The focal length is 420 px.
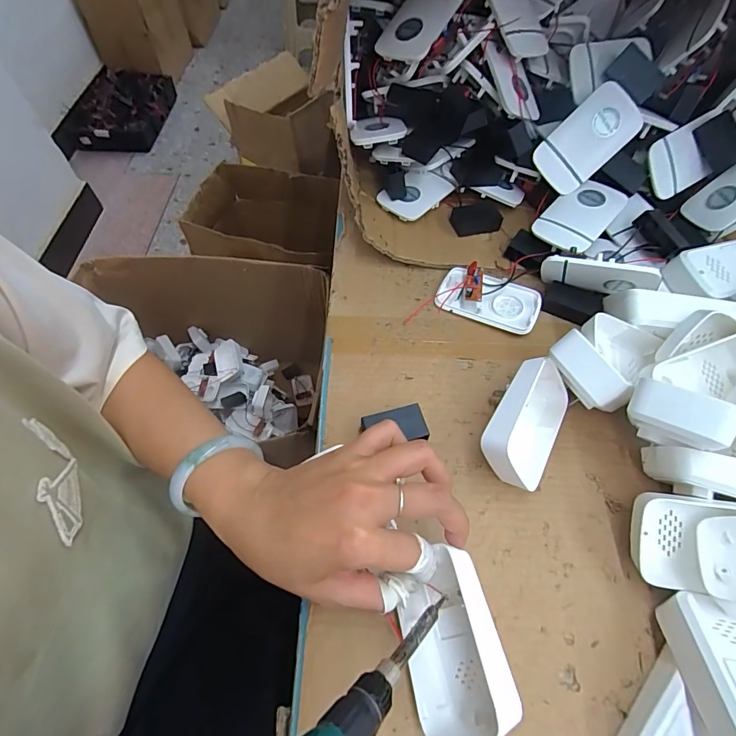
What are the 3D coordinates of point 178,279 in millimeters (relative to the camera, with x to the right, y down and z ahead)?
(-457, -213, 1009)

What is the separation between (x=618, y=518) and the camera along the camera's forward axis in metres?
0.311

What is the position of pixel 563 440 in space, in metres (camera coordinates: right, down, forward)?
(0.159, 0.059, 0.340)

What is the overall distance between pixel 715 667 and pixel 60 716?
0.368 meters

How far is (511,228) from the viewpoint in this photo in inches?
18.45

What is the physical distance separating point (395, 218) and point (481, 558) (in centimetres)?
34.4

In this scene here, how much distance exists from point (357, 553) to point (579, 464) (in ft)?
0.692

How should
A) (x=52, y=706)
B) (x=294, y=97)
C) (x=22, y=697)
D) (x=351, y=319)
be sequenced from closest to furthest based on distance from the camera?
(x=22, y=697)
(x=52, y=706)
(x=351, y=319)
(x=294, y=97)

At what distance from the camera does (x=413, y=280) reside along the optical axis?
0.432m

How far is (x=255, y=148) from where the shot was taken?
4.704 ft

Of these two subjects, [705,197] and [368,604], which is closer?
[368,604]

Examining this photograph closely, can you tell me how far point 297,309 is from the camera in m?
1.059

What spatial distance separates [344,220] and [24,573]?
0.410m

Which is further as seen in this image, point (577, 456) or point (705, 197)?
point (705, 197)

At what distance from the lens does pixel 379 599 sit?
0.818 ft

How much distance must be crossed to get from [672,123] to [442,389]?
1.228 feet

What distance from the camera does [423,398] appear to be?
359 millimetres

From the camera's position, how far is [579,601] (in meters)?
0.283

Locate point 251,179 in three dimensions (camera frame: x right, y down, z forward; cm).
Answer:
(-31.9, -51.7, 114.4)

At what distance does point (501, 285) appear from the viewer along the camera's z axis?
1.377 feet

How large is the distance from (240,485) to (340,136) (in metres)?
0.308

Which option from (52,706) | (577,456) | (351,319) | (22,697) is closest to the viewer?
(22,697)
